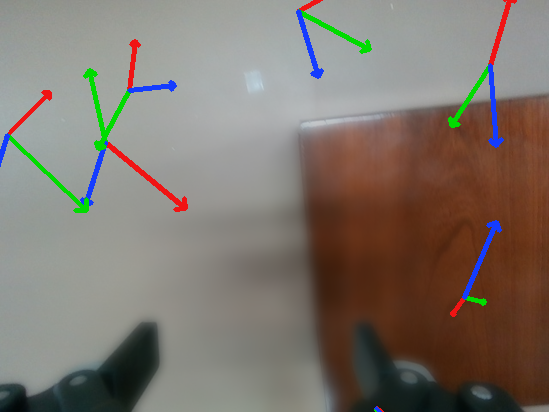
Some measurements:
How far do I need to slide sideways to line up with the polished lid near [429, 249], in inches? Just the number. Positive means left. -6.6
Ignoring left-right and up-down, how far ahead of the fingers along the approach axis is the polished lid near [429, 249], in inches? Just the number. 7.0
